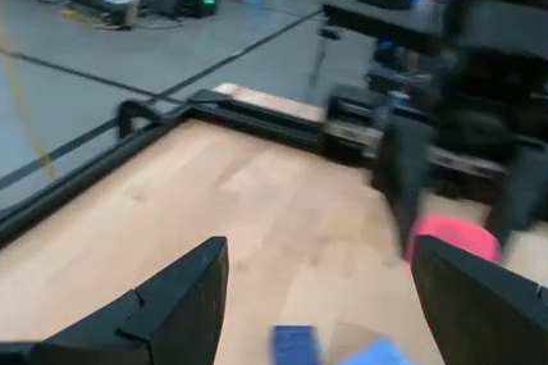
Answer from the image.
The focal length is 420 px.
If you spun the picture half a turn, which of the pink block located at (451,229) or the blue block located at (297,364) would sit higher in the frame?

The blue block.

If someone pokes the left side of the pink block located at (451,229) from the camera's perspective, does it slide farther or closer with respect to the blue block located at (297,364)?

Farther.

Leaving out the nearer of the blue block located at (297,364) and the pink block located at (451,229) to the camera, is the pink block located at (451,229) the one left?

No.

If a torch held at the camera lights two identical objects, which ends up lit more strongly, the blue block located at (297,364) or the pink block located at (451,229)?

The pink block.

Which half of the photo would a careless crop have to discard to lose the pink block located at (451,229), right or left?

Right.

